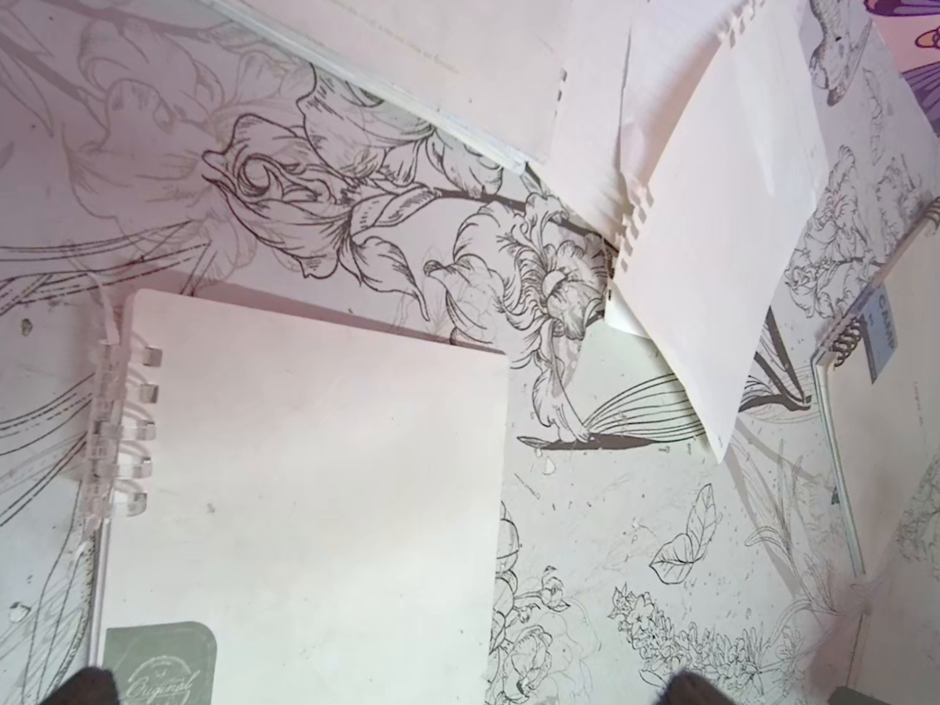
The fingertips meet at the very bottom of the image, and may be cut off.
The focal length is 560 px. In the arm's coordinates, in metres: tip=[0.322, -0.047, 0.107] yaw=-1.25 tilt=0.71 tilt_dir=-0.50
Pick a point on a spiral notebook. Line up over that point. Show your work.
Spiral notebook: at (299, 446)
Where the gripper would land: (231, 558)
Offset right in the image ≈ 0.022 m
Offset up in the image ≈ 0.032 m
Image right, in the arm's axes = (cos(yaw), sin(yaw)) = (cos(-1.25), sin(-1.25)) = (0.315, -0.949)
Image up, in the arm's axes = (-sin(yaw), cos(yaw)) = (0.949, 0.315)
Move = offset right · image right + offset up · image up = 0.022 · (0.315, -0.949) + 0.032 · (0.949, 0.315) = (0.037, -0.011) m
New position = tip + move = (0.322, -0.047) + (0.037, -0.011) = (0.359, -0.058) m
Distance to move = √(0.037² + (-0.011)²) = 0.039 m
Lined up before moving (within 0.02 m)? 0.039 ≥ 0.02, so no
